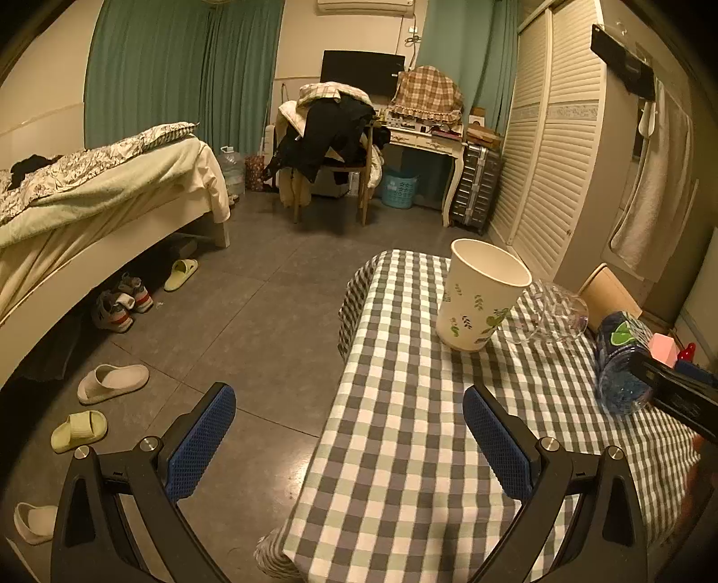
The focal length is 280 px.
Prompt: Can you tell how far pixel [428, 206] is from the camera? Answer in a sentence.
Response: Pixel [428, 206] sits 2.314 m from the camera.

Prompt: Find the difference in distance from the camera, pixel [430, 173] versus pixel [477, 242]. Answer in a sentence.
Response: Along the depth axis, pixel [430, 173] lies beyond pixel [477, 242] by 1.908 m.

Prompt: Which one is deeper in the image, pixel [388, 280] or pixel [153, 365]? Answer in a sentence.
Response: For pixel [153, 365] versus pixel [388, 280], the deeper object is pixel [153, 365].

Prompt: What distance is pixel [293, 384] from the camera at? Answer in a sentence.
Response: The depth of pixel [293, 384] is 0.776 m.

